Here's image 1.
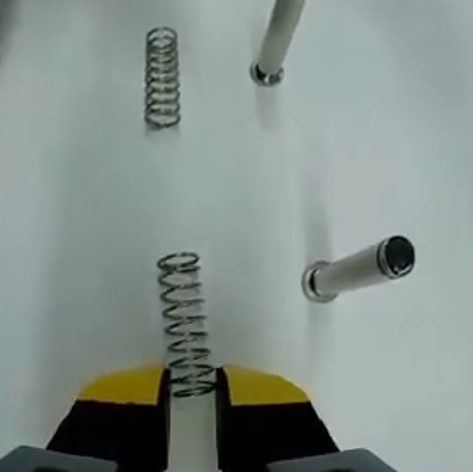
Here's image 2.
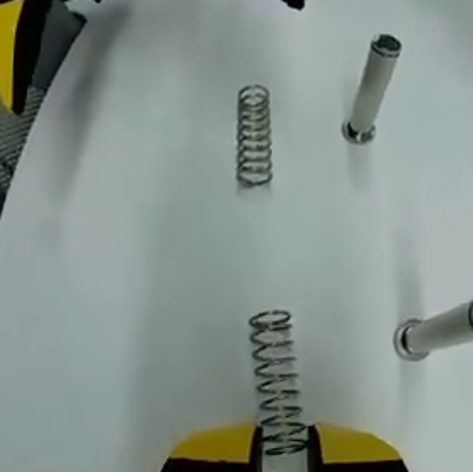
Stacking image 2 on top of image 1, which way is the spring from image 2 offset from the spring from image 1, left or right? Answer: right
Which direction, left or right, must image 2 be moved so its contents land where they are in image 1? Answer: left
